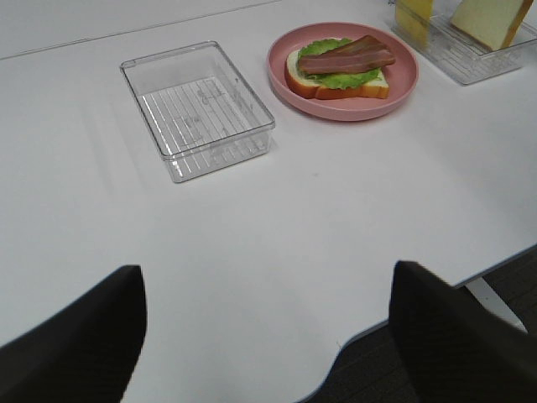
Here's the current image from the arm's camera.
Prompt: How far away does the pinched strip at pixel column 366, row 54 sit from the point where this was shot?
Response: 57.1 cm

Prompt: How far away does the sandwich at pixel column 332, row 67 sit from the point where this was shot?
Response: 55.7 cm

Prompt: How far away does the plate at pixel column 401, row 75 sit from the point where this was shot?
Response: 58.6 cm

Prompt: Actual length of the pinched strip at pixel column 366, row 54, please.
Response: 12.6 cm

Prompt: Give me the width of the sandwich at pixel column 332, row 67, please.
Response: 13.5 cm

